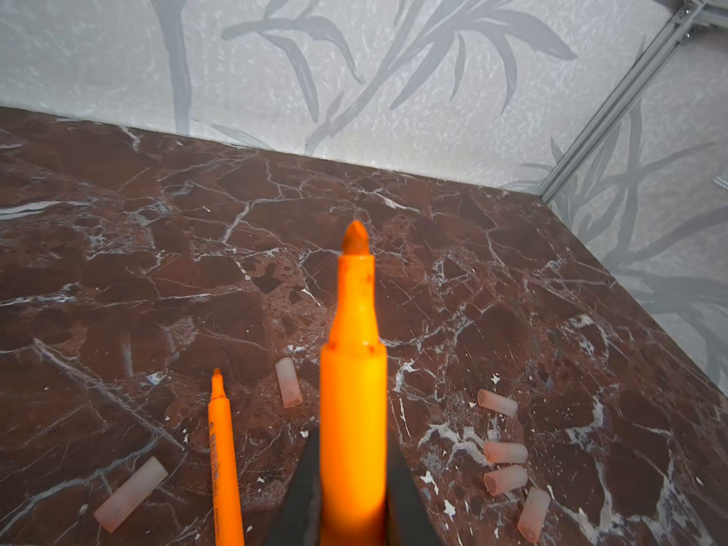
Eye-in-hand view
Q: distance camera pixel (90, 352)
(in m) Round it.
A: 0.23 m.
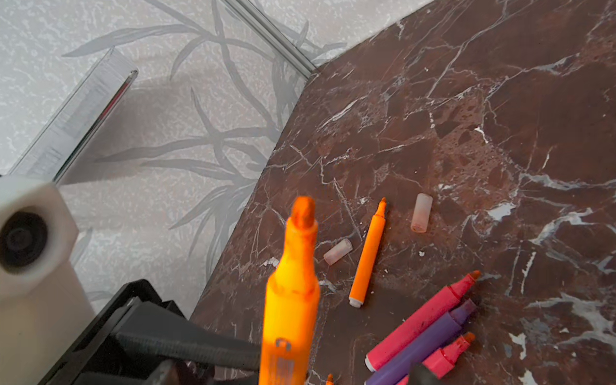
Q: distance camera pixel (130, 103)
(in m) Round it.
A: 0.68 m.
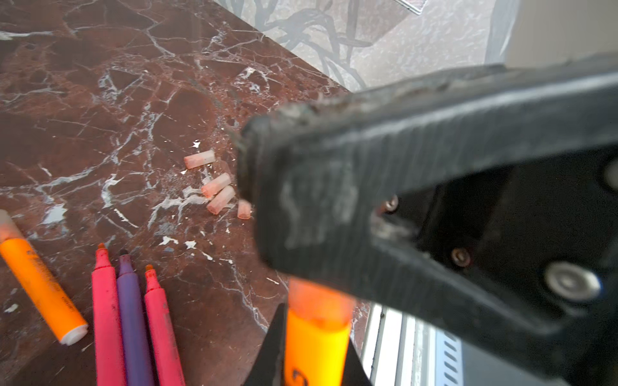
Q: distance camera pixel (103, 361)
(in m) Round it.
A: 0.16 m.
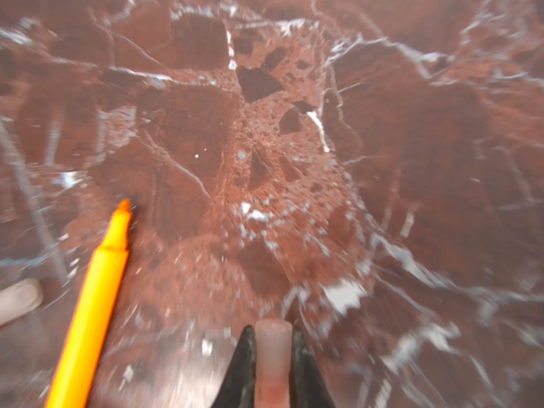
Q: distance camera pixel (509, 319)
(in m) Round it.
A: 0.12 m.
